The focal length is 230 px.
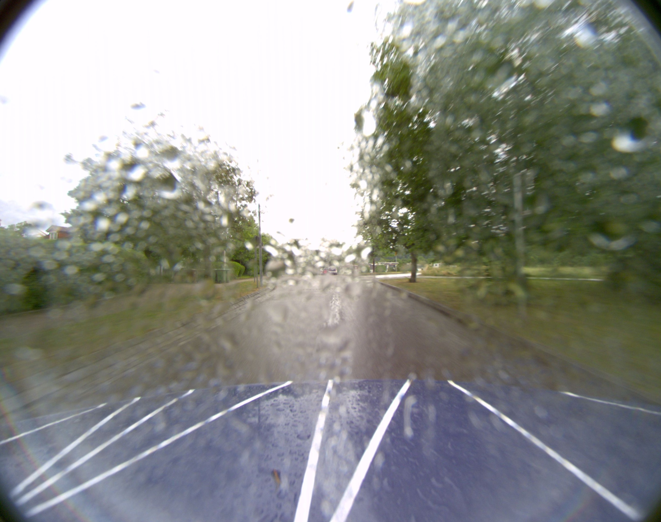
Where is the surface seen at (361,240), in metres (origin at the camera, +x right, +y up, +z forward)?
(4.12, 3.22, 32.26)

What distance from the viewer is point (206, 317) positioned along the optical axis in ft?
21.9

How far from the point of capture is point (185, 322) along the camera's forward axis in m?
5.81

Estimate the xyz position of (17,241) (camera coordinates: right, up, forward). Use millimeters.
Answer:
(-9763, 696, 7207)

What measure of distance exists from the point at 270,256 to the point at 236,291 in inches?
1128

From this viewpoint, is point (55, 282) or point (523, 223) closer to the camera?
point (523, 223)

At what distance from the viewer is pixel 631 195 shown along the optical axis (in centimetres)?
637

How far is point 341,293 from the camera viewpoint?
38.6 feet

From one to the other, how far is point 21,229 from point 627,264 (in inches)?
2387

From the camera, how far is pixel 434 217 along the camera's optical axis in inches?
305

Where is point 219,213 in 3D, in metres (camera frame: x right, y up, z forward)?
(-4.33, 1.95, 8.97)

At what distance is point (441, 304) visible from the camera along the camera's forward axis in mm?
7633

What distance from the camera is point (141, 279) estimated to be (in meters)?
12.0

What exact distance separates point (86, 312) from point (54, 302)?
1570 millimetres

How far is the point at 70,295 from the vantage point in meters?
8.11

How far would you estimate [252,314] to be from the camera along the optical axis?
24.9ft

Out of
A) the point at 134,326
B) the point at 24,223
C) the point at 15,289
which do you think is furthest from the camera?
the point at 24,223

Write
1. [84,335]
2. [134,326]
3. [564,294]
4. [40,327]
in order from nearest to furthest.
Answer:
1. [84,335]
2. [134,326]
3. [40,327]
4. [564,294]

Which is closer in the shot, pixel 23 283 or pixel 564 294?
pixel 23 283

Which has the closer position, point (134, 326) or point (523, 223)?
point (523, 223)

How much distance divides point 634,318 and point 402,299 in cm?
589

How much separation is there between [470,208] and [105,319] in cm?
1095

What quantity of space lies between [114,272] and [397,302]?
11.9m
